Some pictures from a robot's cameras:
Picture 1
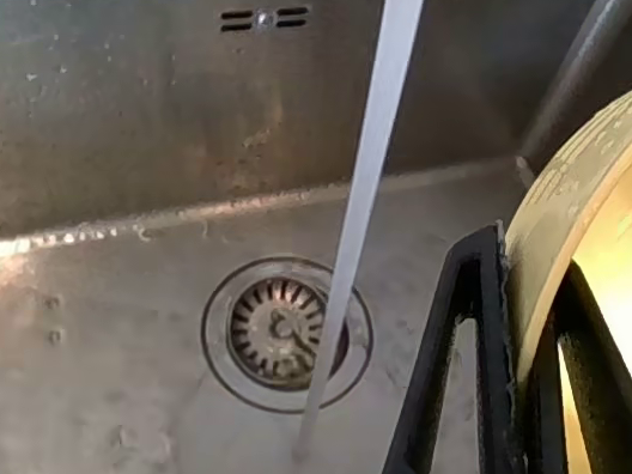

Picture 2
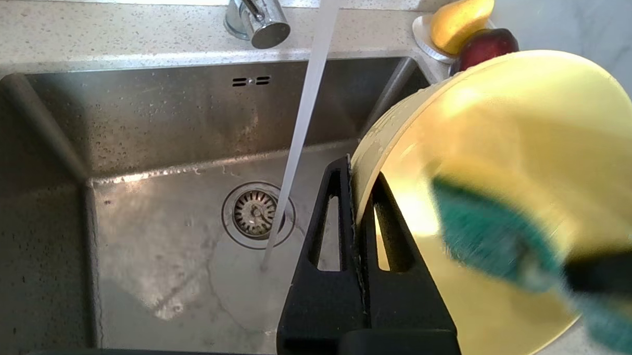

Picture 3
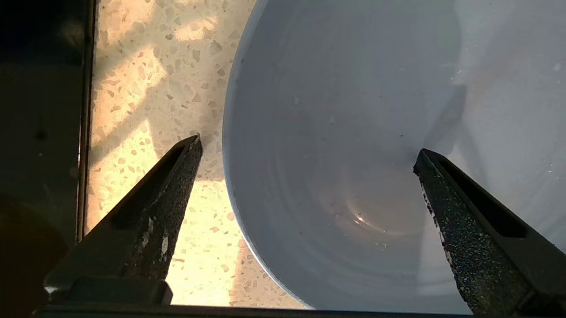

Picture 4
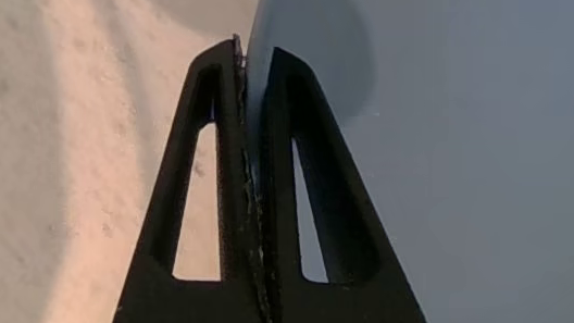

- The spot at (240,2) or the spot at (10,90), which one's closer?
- The spot at (10,90).
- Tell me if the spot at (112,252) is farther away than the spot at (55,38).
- Yes
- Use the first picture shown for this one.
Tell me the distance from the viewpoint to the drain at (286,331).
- 54.4 cm, roughly.
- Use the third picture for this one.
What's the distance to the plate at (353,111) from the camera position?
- 13.1 cm, roughly.
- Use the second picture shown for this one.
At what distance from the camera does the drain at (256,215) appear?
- 54.0 cm from the camera.
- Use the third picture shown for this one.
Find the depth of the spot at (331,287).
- 14.4 cm or so.
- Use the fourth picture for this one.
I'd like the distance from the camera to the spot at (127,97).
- Its depth is about 25.4 cm.
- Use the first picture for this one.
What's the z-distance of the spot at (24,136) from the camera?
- About 47.7 cm.
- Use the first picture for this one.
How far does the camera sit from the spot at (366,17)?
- The depth is 46.5 cm.
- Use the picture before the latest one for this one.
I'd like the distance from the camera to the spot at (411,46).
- Looks like 12.1 cm.
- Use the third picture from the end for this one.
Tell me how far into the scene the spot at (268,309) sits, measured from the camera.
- Approximately 47.3 cm.
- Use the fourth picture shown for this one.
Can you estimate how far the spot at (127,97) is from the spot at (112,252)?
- Estimated: 6.3 cm.
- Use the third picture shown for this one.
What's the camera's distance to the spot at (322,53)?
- About 11.8 cm from the camera.
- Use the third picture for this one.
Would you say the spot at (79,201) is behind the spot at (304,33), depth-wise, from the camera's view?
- Yes
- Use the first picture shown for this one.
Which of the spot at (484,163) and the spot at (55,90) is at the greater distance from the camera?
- The spot at (484,163) sits farther back.
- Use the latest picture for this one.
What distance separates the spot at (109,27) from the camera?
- The spot at (109,27) sits about 24.0 cm away.
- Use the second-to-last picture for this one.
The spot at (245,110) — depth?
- It's 11.7 cm away.
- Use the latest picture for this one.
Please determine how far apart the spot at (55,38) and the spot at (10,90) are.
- Roughly 2.4 cm in a straight line.
